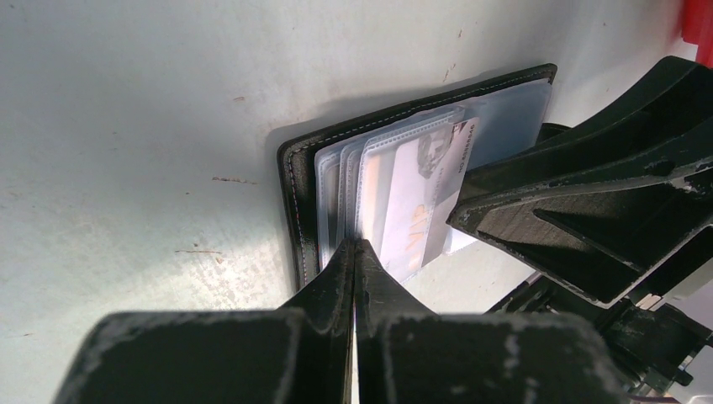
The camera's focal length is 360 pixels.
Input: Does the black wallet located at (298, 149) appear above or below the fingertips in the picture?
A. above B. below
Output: A
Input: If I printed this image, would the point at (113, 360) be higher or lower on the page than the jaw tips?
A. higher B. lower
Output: B
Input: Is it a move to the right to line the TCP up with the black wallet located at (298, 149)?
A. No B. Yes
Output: A
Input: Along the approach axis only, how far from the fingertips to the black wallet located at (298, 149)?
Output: 0.4in
